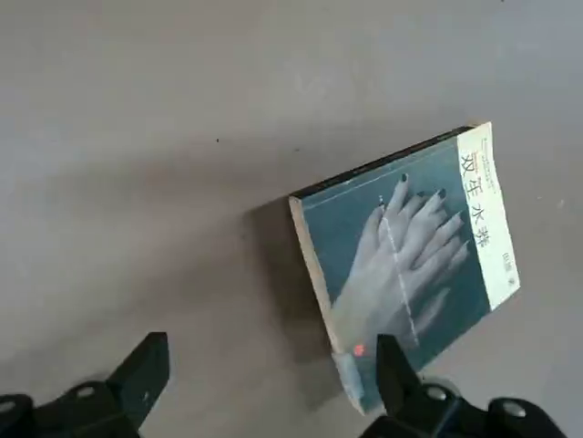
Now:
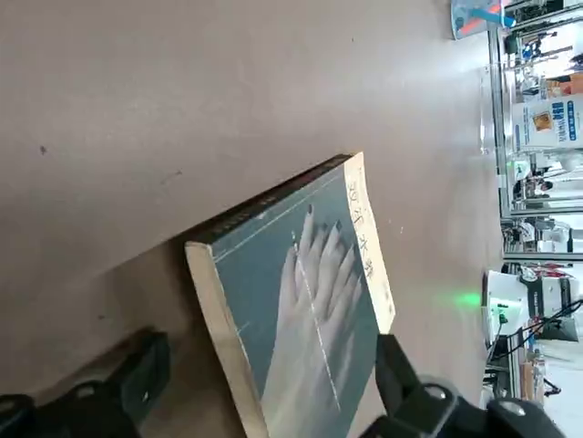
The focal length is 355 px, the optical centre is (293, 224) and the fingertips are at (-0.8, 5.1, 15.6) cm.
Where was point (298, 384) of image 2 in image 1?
[368, 313]
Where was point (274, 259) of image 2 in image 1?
[358, 215]
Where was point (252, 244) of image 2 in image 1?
[336, 202]
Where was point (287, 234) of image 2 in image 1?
[374, 197]
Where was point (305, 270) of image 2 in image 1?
[391, 227]
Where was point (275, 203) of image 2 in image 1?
[364, 173]
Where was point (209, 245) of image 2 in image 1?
[300, 199]
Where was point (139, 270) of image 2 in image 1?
[267, 212]
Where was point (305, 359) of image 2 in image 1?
[380, 294]
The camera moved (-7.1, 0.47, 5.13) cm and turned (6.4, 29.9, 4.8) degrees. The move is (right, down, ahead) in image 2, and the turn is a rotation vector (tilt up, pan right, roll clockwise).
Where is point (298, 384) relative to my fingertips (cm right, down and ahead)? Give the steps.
Same point in image 1: (368, 313)
Lens distortion: small
Without the rotation = (368, 313) rotated by (-6.4, -29.9, -4.8) degrees = (187, 361)
Parallax in x = 187 − 298 = -111 px
Pixels from centre = 187 − 293 = -106 px
Depth = (focal length × move right − pixels from centre × move ahead) / parallax = (355 × (-7.1) − (-106) × 5.13) / (-111) = (-2520.5 − (-543.78)) / (-111) = -1976.72 / (-111) = 17.8 cm
Right of the camera = (x − centre x) × depth / focal length = (298 − 293) × 17.8 / 355 = 0.3 cm
Down from the camera = (y − centre y) × depth / focal length = (384 − 224) × 17.8 / 355 = 8.0 cm
Offset = (right, down, depth) − fingertips = (0.3, 8.0, 17.8) − (-0.8, 5.1, 15.6) = (1.1, 2.9, 2.2) cm
Between the fingers? no
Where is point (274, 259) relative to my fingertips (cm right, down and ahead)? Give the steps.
Same point in image 1: (358, 215)
Lens distortion: small
Without the rotation = (358, 215) rotated by (-6.4, -29.9, -4.8) degrees = (168, 259)
Parallax in x = 168 − 274 = -106 px
Pixels from centre = 168 − 293 = -125 px
Depth = (focal length × move right − pixels from centre × move ahead) / parallax = (355 × (-7.1) − (-125) × 5.13) / (-106) = (-2520.5 − (-641.25)) / (-106) = -1879.25 / (-106) = 17.7 cm
Right of the camera = (x − centre x) × depth / focal length = (274 − 293) × 17.7 / 355 = -0.9 cm
Down from the camera = (y − centre y) × depth / focal length = (259 − 224) × 17.7 / 355 = 1.7 cm
Offset = (right, down, depth) − fingertips = (-0.9, 1.7, 17.7) − (-0.8, 5.1, 15.6) = (-0.1, -3.4, 2.1) cm
Between the fingers? no
